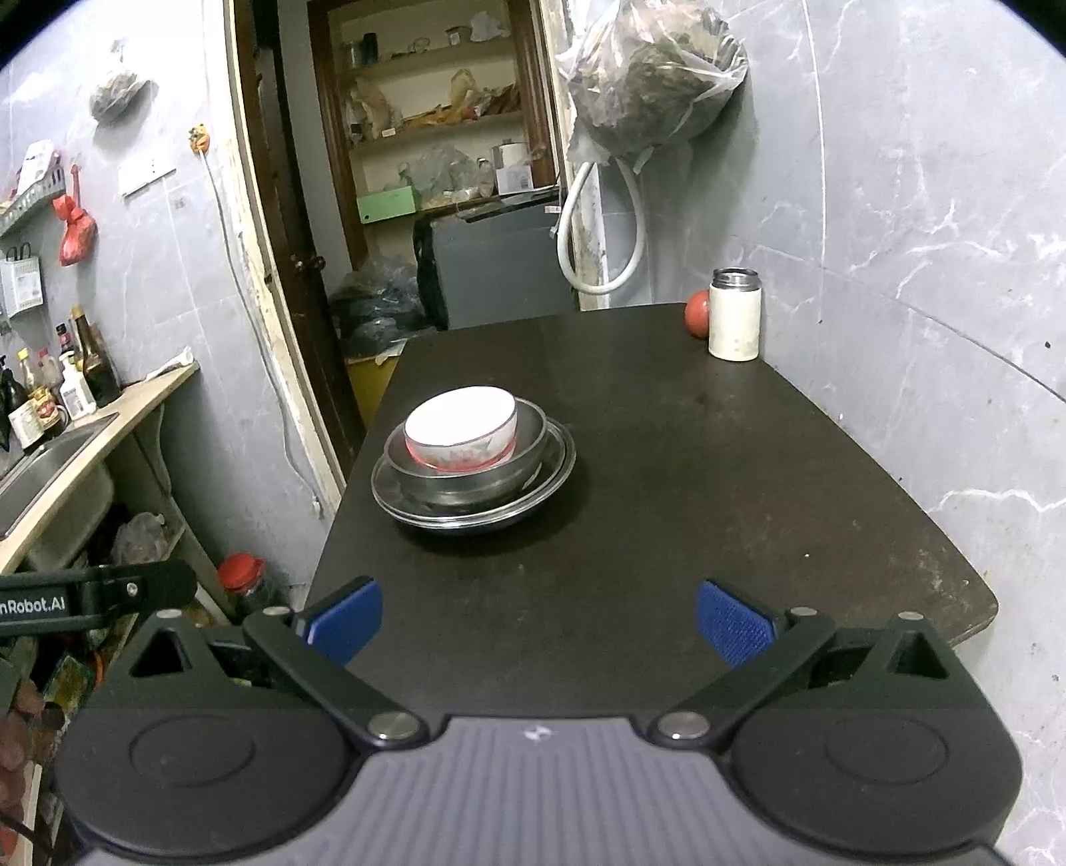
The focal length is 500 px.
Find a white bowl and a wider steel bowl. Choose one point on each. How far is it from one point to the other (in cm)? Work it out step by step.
White bowl: at (464, 428), depth ≈ 35.7 cm
Wider steel bowl: at (427, 485), depth ≈ 34.4 cm
Offset in the image plane ≈ 4.8 cm
Depth offset = 35.7 − 34.4 = 1.3 cm
Distance = √(offset in the image plane² + depth offset²) = √(4.8² + 1.3²) = 5.0 cm
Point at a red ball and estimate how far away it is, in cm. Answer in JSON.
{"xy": [697, 323], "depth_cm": 63.3}
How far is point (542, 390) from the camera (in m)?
0.574
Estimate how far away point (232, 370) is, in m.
1.014
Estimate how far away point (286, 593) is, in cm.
137.8
